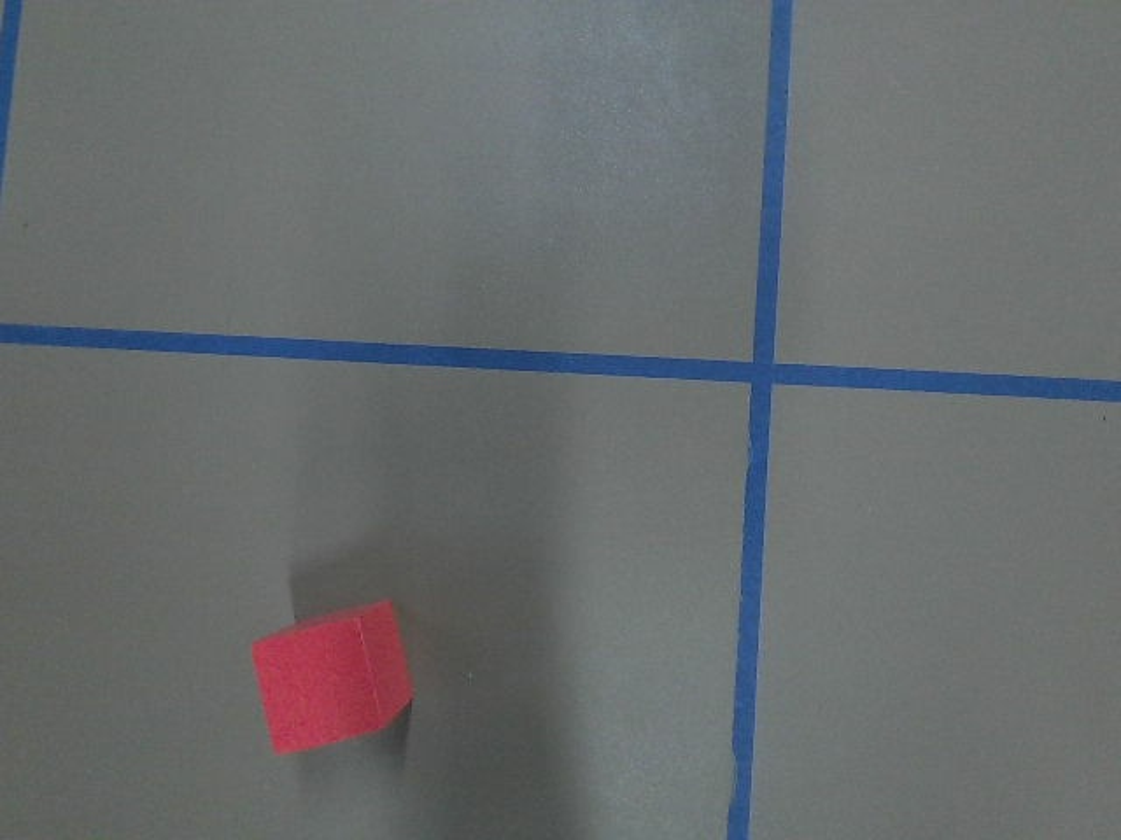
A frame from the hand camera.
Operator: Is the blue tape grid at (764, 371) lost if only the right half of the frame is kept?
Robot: no
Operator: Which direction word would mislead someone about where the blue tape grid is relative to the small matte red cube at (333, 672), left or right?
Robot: left
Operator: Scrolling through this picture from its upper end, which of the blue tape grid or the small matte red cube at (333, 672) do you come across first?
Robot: the blue tape grid
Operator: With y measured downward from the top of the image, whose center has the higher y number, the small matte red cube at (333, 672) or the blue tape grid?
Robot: the small matte red cube
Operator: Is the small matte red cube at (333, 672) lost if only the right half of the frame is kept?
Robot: yes
